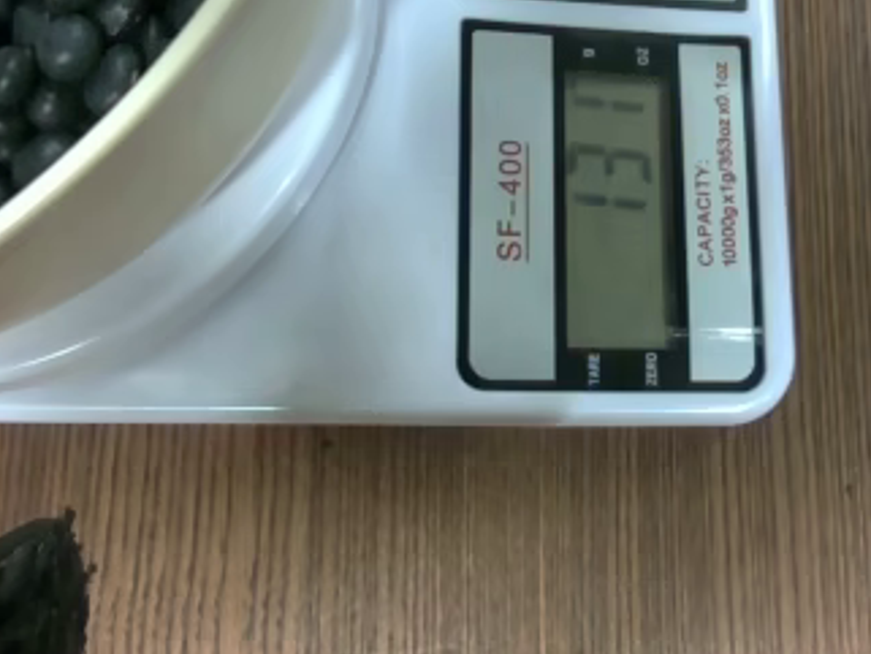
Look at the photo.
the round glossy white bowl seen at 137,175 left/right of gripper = left
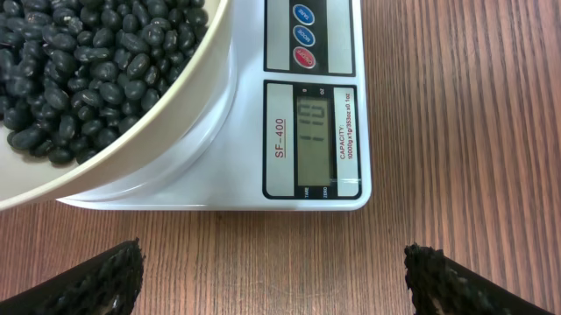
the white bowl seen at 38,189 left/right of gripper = left
